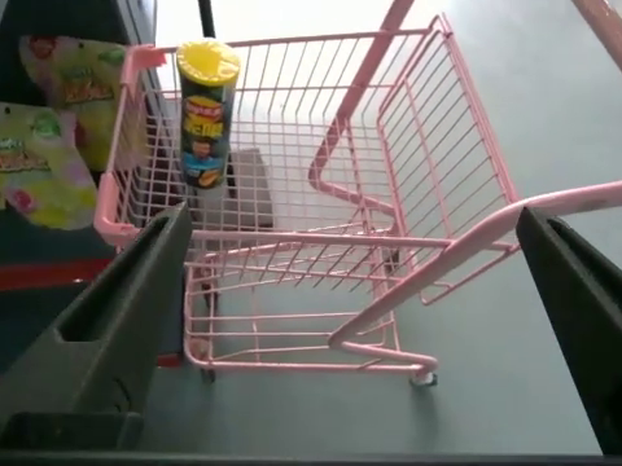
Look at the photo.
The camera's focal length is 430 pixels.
The can at x=205, y=117 sits 509 millimetres from the camera.
Along the camera's viewing axis, pixel x=588, y=288 is 87 millimetres out.
Looking at pixel x=521, y=110 and pixel x=12, y=149, the one further back is pixel x=521, y=110.
Pixel x=233, y=444 has a depth from the camera of 1034 millimetres.
Pixel x=233, y=444 and the can at x=205, y=117 sit about 837 millimetres from each other.
The distance between the camera and pixel x=616, y=382 comes out to 78 millimetres.
